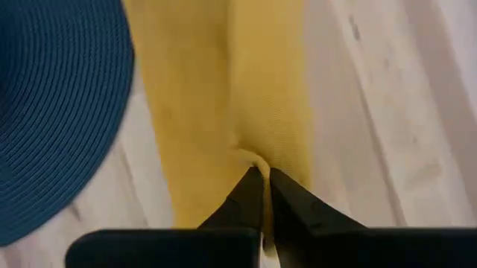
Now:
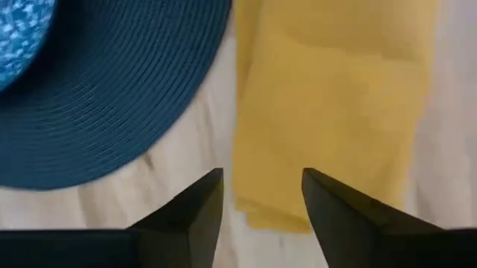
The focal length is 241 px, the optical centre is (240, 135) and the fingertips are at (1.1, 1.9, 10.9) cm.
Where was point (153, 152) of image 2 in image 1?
[79, 203]
